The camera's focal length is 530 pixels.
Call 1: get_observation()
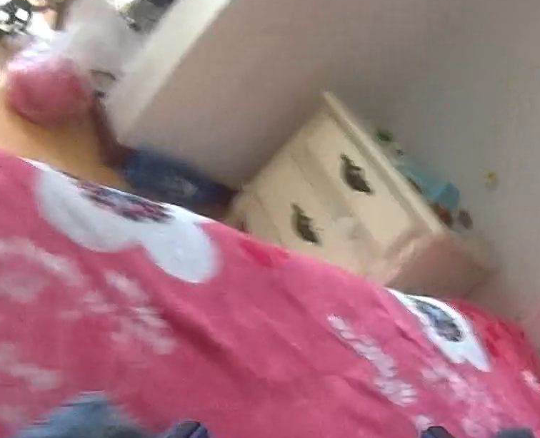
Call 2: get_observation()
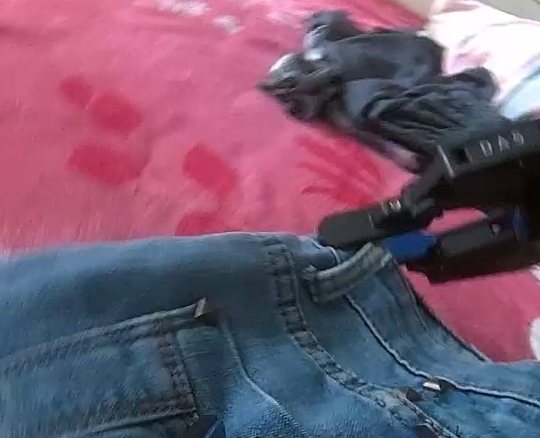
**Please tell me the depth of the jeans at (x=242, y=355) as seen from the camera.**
Somewhere near 19 cm.

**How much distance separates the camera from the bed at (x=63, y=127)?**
Looks like 34 cm.

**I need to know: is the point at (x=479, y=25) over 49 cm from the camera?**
Yes.

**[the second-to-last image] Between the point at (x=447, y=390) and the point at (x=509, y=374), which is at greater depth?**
The point at (x=509, y=374) is further away.

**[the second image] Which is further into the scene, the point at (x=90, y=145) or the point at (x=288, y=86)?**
Probably the point at (x=288, y=86).

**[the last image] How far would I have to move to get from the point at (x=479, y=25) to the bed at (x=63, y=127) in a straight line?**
Approximately 71 cm.

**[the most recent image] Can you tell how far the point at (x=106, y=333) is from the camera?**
The camera is 17 cm from the point at (x=106, y=333).

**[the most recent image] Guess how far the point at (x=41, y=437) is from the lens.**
14 cm, roughly.

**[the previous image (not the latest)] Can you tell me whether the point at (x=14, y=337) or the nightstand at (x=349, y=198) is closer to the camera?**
Pretty sure it's the point at (x=14, y=337).

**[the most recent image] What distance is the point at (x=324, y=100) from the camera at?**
About 51 cm.

